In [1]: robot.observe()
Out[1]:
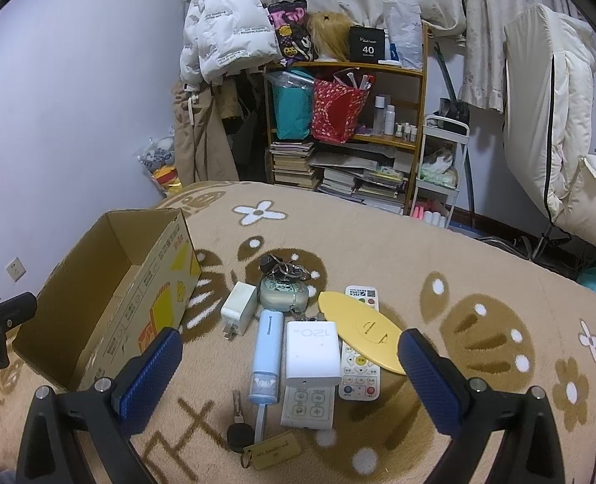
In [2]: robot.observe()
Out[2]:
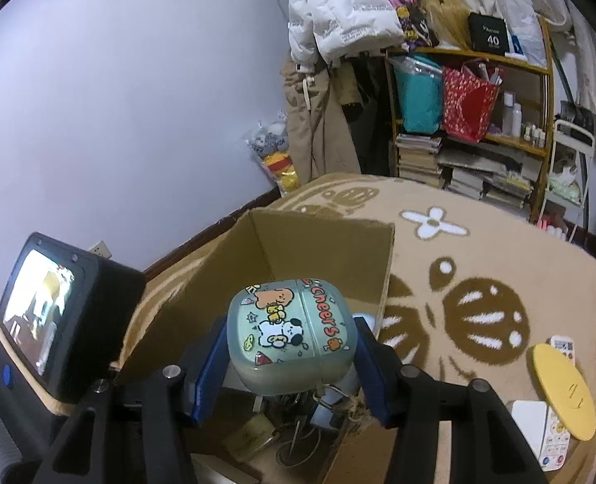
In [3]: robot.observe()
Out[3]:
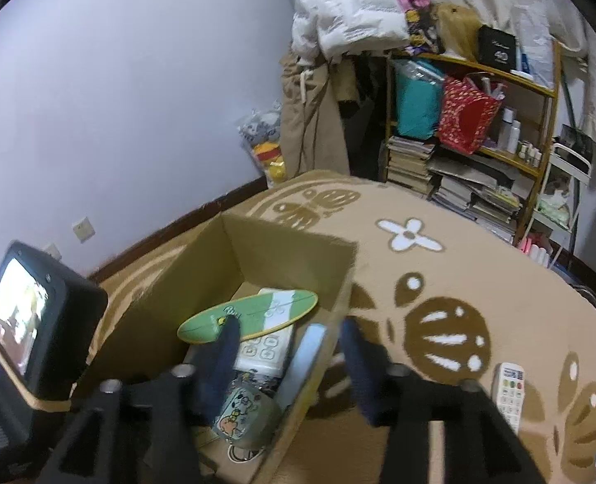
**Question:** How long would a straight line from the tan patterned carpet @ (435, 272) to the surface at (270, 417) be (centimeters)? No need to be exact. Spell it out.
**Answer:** twenty-seven centimetres

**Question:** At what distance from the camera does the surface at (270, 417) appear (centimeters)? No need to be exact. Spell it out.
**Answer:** sixteen centimetres

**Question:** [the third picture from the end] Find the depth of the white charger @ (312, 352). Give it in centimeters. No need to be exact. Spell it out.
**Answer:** twenty-two centimetres

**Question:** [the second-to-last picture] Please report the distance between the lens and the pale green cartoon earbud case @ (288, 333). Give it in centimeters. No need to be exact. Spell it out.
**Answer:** ten centimetres

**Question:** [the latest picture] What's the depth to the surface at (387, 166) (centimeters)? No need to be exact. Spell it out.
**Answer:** one hundred four centimetres

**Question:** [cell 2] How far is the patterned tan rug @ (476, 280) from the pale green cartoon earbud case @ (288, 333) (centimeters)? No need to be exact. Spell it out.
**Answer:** twenty-seven centimetres

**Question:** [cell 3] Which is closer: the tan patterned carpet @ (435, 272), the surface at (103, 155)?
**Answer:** the tan patterned carpet @ (435, 272)

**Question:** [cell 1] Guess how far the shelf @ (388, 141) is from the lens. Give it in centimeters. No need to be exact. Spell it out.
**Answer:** ninety-six centimetres

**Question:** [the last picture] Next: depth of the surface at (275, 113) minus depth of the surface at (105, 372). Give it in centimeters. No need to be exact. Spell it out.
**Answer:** ninety-seven centimetres

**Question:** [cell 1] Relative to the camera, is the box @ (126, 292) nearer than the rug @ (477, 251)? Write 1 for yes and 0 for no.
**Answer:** 1

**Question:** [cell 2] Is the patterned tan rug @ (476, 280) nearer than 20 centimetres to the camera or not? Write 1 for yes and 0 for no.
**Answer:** 0

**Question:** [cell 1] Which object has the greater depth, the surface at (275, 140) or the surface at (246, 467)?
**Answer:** the surface at (275, 140)

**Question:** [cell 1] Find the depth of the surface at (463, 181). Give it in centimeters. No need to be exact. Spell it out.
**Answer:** one hundred eleven centimetres

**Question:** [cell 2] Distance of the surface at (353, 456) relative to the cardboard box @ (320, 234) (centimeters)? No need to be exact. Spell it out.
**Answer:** twenty centimetres

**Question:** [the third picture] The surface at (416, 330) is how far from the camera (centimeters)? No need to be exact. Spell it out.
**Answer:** twenty-four centimetres

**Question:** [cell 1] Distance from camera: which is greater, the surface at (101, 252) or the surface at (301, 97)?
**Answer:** the surface at (301, 97)

